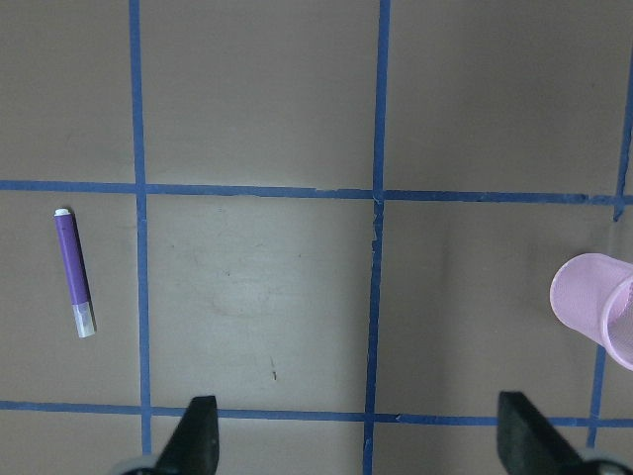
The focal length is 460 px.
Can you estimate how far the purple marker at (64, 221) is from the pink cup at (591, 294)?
Around 50.1 cm
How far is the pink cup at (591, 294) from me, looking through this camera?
Around 39.5 cm
